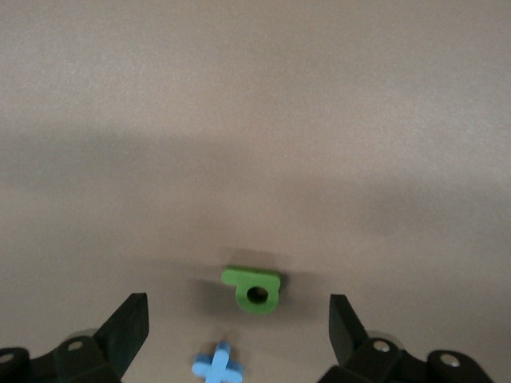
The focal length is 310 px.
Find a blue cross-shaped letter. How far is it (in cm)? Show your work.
Pixel: (215, 367)
Endpoints: (194, 362), (235, 362)
Span in the image = 235 - 194 = 41 px
True span ≈ 2.4 cm
Depth = focal length × true span / span in the image = 310 × 2.4 / 41 = 18.1 cm
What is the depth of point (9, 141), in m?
0.168
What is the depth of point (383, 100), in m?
0.156
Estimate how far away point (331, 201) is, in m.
0.166
